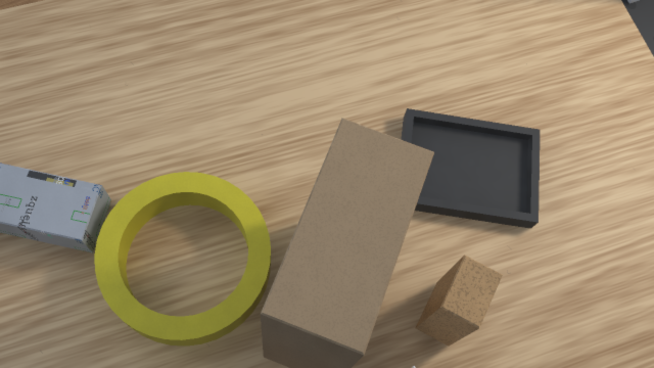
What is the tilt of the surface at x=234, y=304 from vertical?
90°
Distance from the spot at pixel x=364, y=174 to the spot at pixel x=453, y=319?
112 mm
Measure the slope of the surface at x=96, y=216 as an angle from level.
89°
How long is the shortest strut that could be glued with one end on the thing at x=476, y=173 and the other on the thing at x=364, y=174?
24 mm
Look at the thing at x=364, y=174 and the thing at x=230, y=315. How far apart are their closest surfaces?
15 mm
